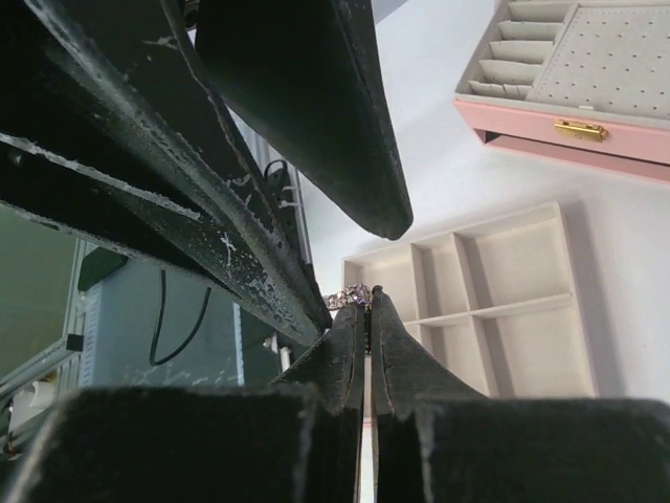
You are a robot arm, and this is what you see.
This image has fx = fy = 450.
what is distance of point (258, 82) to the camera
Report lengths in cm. 12.3
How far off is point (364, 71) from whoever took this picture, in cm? 10.5
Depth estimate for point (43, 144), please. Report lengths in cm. 8.8
